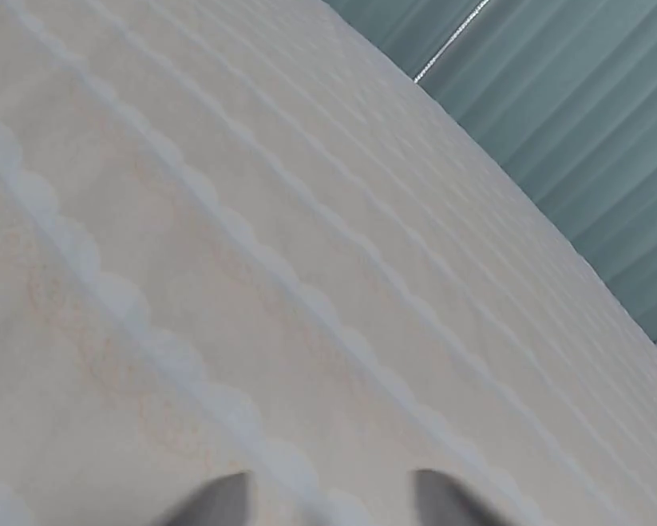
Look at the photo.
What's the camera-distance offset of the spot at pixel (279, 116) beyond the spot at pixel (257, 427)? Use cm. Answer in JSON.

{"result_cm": 19}

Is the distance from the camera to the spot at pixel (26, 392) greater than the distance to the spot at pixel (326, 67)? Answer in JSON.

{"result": false}

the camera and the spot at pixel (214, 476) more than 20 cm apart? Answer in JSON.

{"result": false}

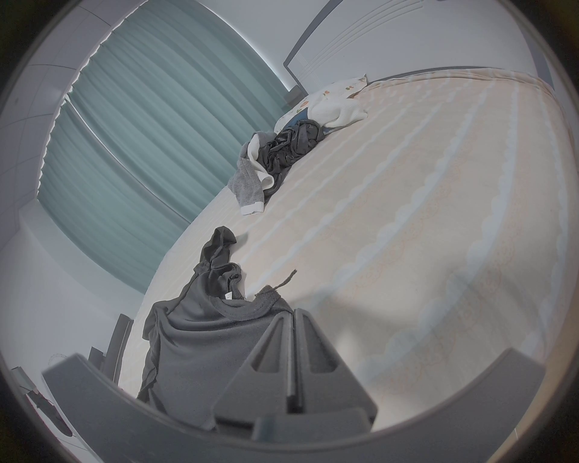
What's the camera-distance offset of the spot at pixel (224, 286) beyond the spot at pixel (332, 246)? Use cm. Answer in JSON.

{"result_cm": 7}

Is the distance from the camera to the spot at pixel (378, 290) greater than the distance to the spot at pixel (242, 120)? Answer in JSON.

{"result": false}

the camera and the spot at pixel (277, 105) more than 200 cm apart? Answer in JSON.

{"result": false}

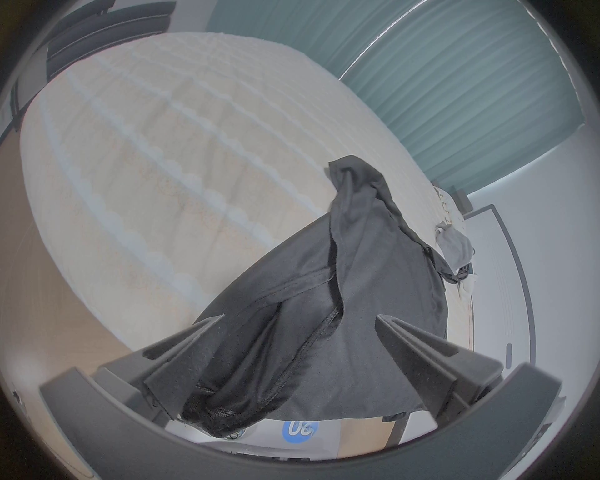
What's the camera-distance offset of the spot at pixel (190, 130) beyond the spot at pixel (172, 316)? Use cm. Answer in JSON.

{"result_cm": 5}

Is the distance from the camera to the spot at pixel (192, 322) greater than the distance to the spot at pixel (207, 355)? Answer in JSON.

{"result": true}

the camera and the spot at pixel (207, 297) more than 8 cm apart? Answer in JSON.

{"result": true}

